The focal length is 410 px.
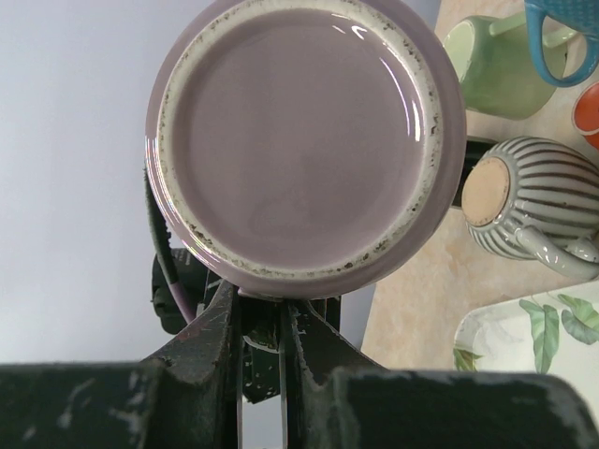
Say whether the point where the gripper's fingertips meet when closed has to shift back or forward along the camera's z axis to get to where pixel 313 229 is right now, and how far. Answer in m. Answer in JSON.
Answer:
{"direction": "back", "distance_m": 0.048}

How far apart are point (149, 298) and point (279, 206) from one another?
0.692 m

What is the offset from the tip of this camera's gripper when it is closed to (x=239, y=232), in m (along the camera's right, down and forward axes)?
(-0.003, -0.019, -0.047)

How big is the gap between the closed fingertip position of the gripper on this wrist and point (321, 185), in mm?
60

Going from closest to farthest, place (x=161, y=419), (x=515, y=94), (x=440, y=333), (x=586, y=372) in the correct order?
(x=161, y=419), (x=586, y=372), (x=515, y=94), (x=440, y=333)

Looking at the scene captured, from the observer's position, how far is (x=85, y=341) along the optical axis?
0.720 meters

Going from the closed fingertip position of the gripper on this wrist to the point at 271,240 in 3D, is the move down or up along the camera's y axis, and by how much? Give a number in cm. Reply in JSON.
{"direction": "up", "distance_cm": 1.7}

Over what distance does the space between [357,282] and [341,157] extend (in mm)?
31

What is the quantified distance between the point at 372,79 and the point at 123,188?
26.20 inches

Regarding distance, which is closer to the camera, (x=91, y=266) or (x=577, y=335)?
(x=577, y=335)

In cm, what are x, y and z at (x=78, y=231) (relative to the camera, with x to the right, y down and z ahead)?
(-38.5, 1.2, 68.0)

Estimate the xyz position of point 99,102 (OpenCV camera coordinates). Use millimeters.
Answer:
(-330, -201, 647)

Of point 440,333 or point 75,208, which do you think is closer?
point 440,333

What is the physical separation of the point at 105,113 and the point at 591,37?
2.100ft

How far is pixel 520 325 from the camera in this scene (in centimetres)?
38.0

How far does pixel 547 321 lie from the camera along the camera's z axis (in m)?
0.351

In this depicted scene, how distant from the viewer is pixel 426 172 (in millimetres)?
96

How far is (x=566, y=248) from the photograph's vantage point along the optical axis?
0.318 meters

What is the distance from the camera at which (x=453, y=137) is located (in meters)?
0.096

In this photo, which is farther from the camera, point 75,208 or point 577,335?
point 75,208

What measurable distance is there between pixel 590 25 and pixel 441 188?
30.2 cm

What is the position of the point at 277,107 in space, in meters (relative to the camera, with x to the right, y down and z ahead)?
(-0.006, -0.029, 0.100)

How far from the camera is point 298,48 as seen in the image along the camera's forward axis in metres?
0.099

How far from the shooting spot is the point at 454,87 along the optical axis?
0.308ft

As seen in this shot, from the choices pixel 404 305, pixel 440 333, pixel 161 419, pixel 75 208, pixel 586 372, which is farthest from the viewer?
pixel 75 208

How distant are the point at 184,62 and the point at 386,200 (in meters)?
0.060

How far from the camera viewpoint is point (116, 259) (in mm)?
700
